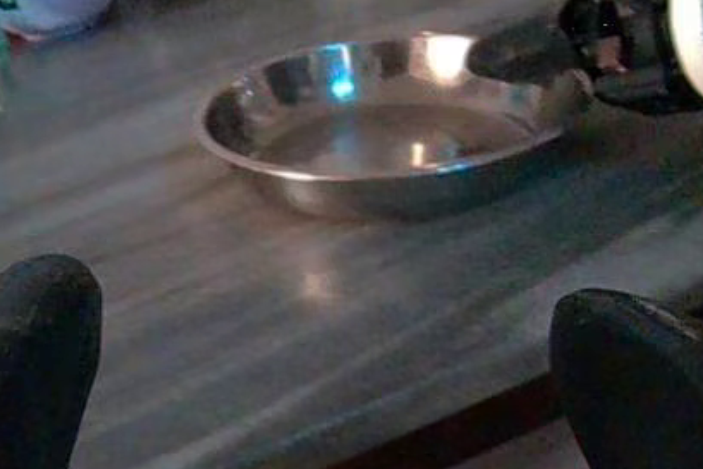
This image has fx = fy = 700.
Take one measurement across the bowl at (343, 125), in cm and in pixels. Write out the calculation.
True span ≈ 14.3 cm
Endpoints: (198, 125), (569, 125)
Span in pixels = 569 - 198 = 371 px
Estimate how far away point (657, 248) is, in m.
0.21
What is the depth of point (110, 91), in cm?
40.9
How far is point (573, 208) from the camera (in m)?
0.23
